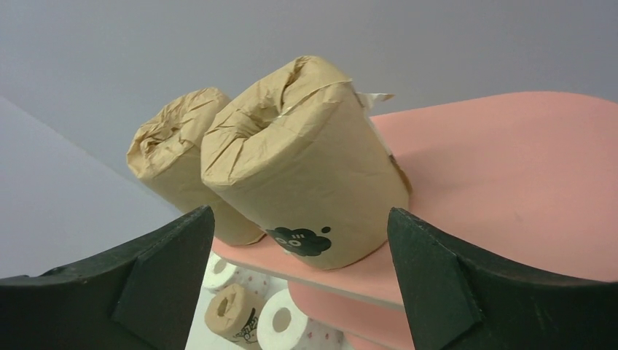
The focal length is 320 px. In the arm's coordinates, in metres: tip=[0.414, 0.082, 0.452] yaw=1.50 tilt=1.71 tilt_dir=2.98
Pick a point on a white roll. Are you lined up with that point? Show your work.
White roll: at (288, 331)
Spot straight below the gripper: (377, 292)
Gap right in the image ≈ -0.246 m
Gap up in the image ≈ 0.119 m (measured parallel to the ground, though from here the point appears below the landing spot)
Image right, in the arm's axes = (cos(yaw), sin(yaw)) = (cos(1.50), sin(1.50)) = (0.071, 0.997)
Image up, in the arm's axes = (-sin(yaw), cos(yaw)) = (-0.997, 0.071)
Move = gap right × image right + gap up × image up = -0.246 × (0.071, 0.997) + 0.119 × (-0.997, 0.071) = (-0.136, -0.237) m
Target = tip + move = (0.414, 0.082) + (-0.136, -0.237) = (0.278, -0.155) m
Distance to move = √((-0.136)² + (-0.237)²) = 0.273 m
Lined up (within 0.02 m)? 0.273 ≥ 0.02, so no
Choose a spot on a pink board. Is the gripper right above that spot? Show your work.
Pink board: at (507, 157)
Spot straight below the gripper: (377, 292)
Gap right in the image ≈ 0.107 m
Gap up in the image ≈ 0.066 m
Image right, in the arm's axes = (cos(yaw), sin(yaw)) = (cos(1.50), sin(1.50)) = (0.071, 0.997)
Image up, in the arm's axes = (-sin(yaw), cos(yaw)) = (-0.997, 0.071)
Move = gap right × image right + gap up × image up = 0.107 × (0.071, 0.997) + 0.066 × (-0.997, 0.071) = (-0.058, 0.111) m
Target = tip + move = (0.414, 0.082) + (-0.058, 0.111) = (0.356, 0.193) m
Distance to move = √((-0.058)² + 0.111²) = 0.125 m
Lined up (within 0.02 m)? 0.125 ≥ 0.02, so no
